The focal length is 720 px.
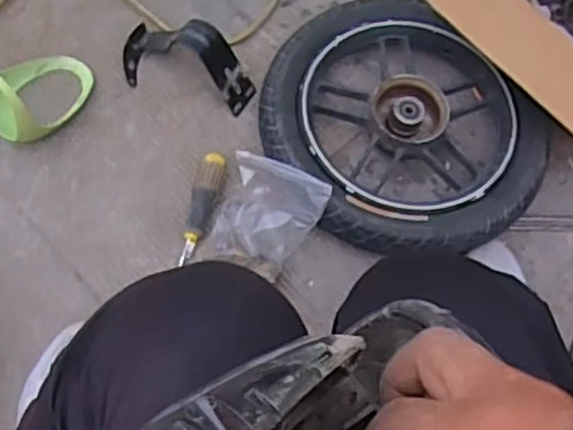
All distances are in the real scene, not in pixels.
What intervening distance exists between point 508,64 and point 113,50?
20.12 inches

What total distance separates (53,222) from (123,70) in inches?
8.96

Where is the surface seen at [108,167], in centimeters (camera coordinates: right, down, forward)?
(-22.8, -6.1, 91.4)

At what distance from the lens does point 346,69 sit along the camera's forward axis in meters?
0.997

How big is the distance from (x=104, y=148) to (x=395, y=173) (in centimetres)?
38.0

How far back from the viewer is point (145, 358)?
398 millimetres

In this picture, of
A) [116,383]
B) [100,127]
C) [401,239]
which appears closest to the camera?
[116,383]

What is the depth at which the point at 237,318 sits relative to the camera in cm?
37.8

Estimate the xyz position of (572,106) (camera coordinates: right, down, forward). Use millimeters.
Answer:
(331, -126, 847)

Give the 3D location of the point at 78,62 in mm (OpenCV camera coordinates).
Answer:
(-278, -204, 952)

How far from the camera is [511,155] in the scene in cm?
90.0

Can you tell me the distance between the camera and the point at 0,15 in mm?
994

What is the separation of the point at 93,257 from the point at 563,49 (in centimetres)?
61.7

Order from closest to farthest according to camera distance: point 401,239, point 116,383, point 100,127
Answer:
1. point 116,383
2. point 401,239
3. point 100,127

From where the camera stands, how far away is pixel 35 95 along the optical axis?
922mm

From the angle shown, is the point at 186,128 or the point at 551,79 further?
the point at 186,128

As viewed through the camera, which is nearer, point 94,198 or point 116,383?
point 116,383

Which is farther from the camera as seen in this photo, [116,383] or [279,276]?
[279,276]

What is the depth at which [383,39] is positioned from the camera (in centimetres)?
95.3

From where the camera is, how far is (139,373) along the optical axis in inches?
15.54

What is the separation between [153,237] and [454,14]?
45.2cm

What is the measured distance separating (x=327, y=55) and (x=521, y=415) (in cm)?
73.6

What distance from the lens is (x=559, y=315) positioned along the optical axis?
0.889 metres
